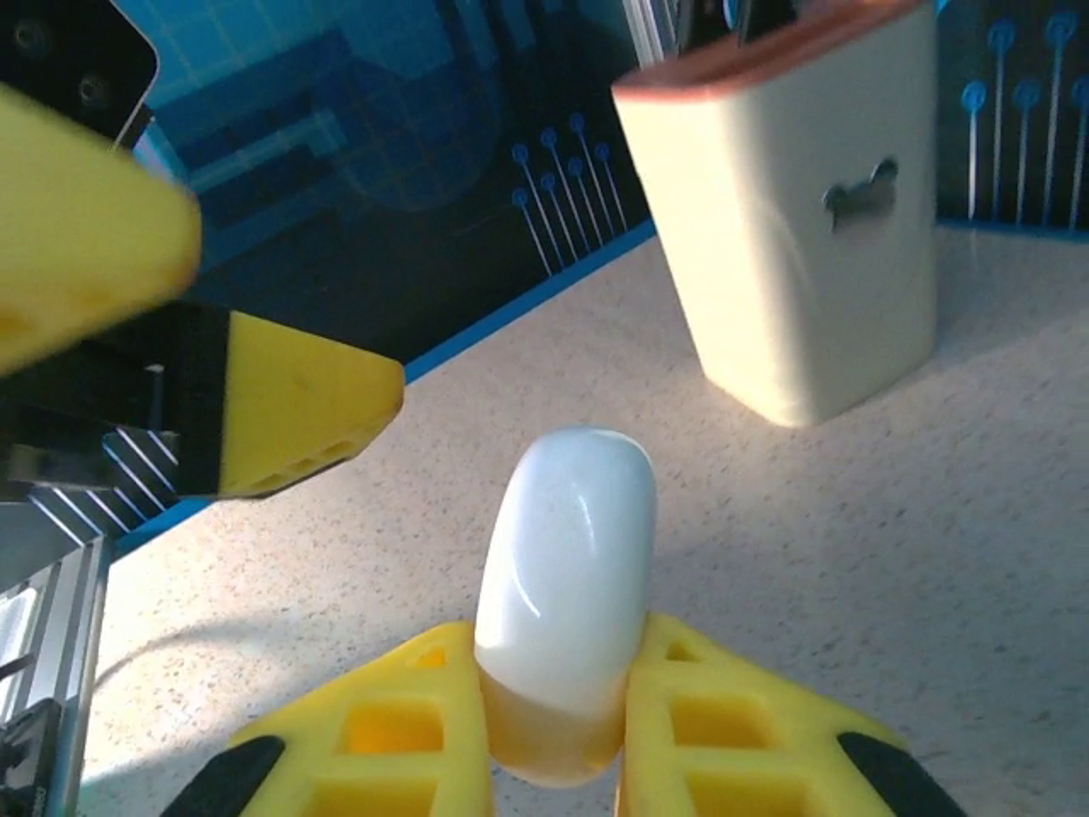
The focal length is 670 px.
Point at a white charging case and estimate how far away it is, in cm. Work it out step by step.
Position in the image: (567, 571)
Edge pixels: (530, 781), (595, 427)
Span in the image = √((595 − 530)² + (781 − 427)²) = 360 px
Physical span ≈ 4.4 cm
Depth = focal length × physical span / span in the image = 670 × 4.4 / 360 = 8.2 cm
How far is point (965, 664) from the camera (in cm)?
25.9
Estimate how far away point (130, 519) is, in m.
0.627
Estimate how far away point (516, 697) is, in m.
0.075
